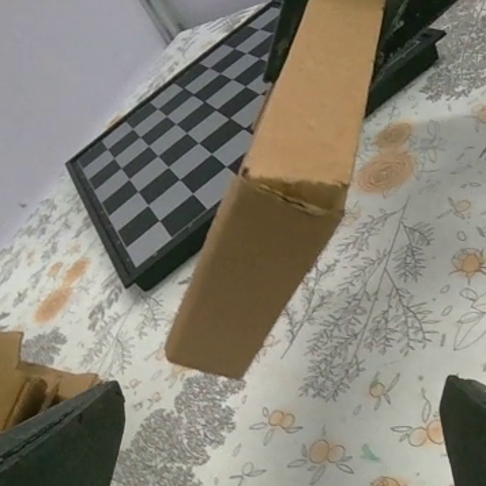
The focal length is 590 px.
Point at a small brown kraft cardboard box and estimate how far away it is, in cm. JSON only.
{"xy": [283, 203], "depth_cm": 13.6}
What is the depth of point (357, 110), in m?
0.15
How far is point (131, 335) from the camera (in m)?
0.44
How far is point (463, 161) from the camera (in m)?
0.38
